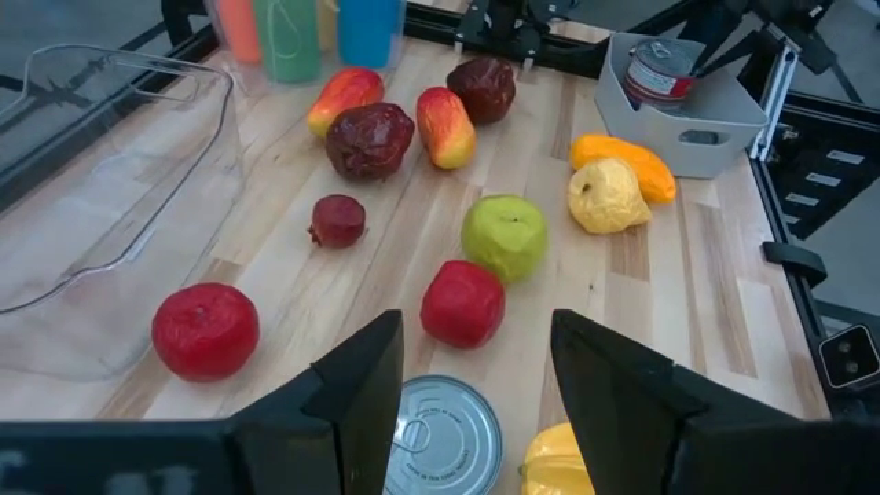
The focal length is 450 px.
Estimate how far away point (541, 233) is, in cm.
36.8
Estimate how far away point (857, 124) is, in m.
0.672
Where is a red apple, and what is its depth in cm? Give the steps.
Pixel: (462, 303)
Edge pixels: (447, 343), (482, 265)
Apparent span = sqrt((482 - 447)**2 + (343 - 265)**2) = 85 px
Real span ~ 6.4 cm
Depth = focal length * real span / apparent span = 450 * 6.4 / 85 = 33.9 cm
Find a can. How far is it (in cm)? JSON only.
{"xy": [440, 440], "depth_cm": 28.7}
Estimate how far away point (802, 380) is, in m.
0.382
